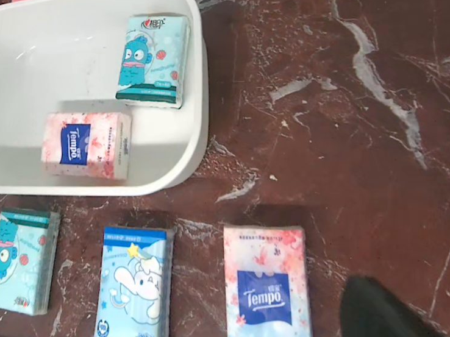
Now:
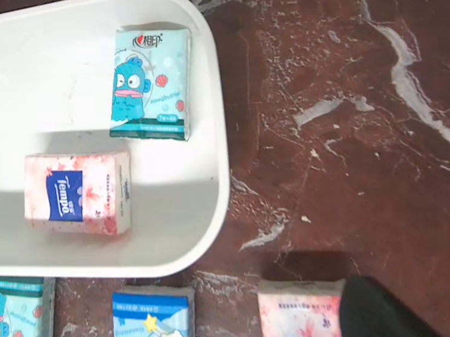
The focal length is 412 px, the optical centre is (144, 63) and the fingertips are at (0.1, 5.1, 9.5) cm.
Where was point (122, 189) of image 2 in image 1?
[122, 142]
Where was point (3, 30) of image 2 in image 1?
[40, 10]
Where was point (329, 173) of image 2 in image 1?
[295, 140]
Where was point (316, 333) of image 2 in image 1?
[268, 260]
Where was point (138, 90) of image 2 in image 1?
[142, 61]
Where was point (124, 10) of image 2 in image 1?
out of view
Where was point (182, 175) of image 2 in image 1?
[171, 136]
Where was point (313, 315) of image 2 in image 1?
[266, 245]
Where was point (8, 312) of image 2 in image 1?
[18, 239]
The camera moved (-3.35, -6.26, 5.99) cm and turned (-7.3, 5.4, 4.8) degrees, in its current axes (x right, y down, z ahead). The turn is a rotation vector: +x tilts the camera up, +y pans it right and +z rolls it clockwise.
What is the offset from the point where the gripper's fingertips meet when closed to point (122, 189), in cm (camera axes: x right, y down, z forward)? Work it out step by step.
In image 1: (122, 142)
Lens distortion: small
Corrected for the turn = (122, 142) rotated by (7.3, -5.4, -4.8) degrees = (88, 92)
Disparity in y = 92 - 189 = -97 px
Pixels from centre = 92 - 63 = 29 px
Depth = (focal length × move down - pixels from centre × move ahead) / disparity = (412 × (-6.26) - 29 × 5.99) / (-97) = (-2579.12 - 173.71) / (-97) = -2752.83 / (-97) = 28.4 cm
Right of the camera ≈ -1.5 cm
Down from the camera ≈ 8.1 cm
Offset = (right, down, depth) - fingertips = (-1.5, 8.1, 28.4) - (0.1, 5.1, 9.5) = (-1.6, 3.0, 18.9) cm
Between the fingers? no
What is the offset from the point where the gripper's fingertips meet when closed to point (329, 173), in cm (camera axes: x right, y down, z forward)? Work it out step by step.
In image 1: (295, 140)
Lens distortion: small
Corrected for the turn = (295, 140) rotated by (7.3, -5.4, -4.8) degrees = (254, 75)
Disparity in y = 75 - 173 = -98 px
Pixels from centre = 75 - 63 = 12 px
Depth = (focal length × move down - pixels from centre × move ahead) / disparity = (412 × (-6.26) - 12 × 5.99) / (-98) = (-2579.12 - 71.88) / (-98) = -2651 / (-98) = 27.1 cm
Right of the camera ≈ 12.2 cm
Down from the camera ≈ 6.8 cm
Offset = (right, down, depth) - fingertips = (12.2, 6.8, 27.1) - (0.1, 5.1, 9.5) = (12.1, 1.7, 17.6) cm
Between the fingers? no
